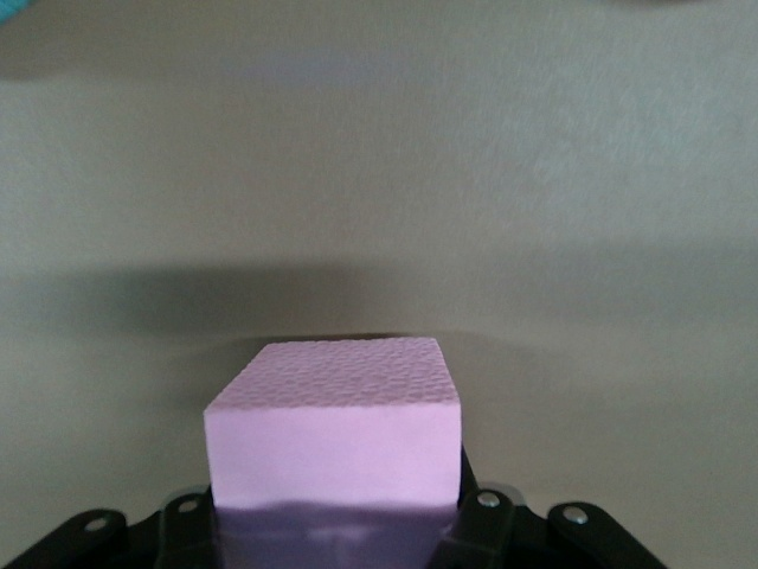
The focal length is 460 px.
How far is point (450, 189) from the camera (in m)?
0.18
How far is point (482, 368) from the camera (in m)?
0.19
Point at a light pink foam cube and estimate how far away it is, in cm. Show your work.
Location: (348, 423)
Edge pixels: (205, 424), (460, 422)
Size in pixels = √((460 − 205)² + (424 − 422)²) = 255 px
Real size ≈ 5.8 cm
Depth = focal length × real size ÷ size in pixels = 460 × 5.8 ÷ 255 = 10.5 cm
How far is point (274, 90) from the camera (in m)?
0.17
